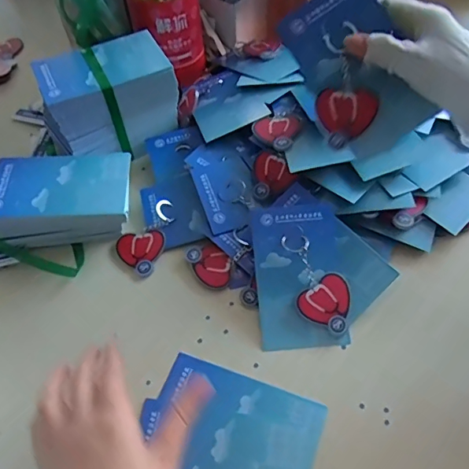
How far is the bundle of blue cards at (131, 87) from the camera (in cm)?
53.1
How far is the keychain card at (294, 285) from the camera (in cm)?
43.7
